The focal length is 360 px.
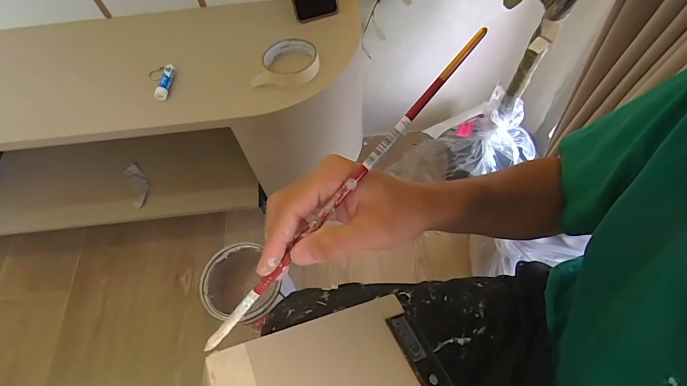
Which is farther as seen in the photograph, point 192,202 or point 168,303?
point 168,303

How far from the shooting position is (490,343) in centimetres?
47.6

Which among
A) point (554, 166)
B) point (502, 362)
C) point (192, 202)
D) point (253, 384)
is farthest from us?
point (192, 202)

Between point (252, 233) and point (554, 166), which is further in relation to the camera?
point (252, 233)

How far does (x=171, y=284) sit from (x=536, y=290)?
2.685 feet

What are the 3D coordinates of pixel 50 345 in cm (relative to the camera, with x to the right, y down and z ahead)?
(-71.7, 37.3, 87.6)

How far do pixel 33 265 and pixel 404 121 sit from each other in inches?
43.98

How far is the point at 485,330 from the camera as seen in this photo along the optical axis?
47.7 centimetres

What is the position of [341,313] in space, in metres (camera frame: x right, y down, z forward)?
(-0.001, 0.104, 0.309)

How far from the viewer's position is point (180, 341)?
863mm

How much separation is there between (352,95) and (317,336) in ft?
1.803

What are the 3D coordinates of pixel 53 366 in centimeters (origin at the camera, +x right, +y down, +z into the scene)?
(-69.2, 41.5, 85.5)

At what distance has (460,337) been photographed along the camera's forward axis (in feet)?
1.564

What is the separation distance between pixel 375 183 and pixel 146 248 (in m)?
0.889

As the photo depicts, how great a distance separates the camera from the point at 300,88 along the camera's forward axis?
57.6 cm

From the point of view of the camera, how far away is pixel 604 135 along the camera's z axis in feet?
1.071

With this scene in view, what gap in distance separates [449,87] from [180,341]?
3.062ft

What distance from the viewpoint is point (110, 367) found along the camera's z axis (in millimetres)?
852

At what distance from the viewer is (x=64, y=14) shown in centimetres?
65.5

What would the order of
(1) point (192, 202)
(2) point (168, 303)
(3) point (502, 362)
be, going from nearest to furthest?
1. (3) point (502, 362)
2. (1) point (192, 202)
3. (2) point (168, 303)

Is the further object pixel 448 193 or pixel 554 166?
pixel 554 166

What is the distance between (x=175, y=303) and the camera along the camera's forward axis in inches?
35.06

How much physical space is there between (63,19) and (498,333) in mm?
906
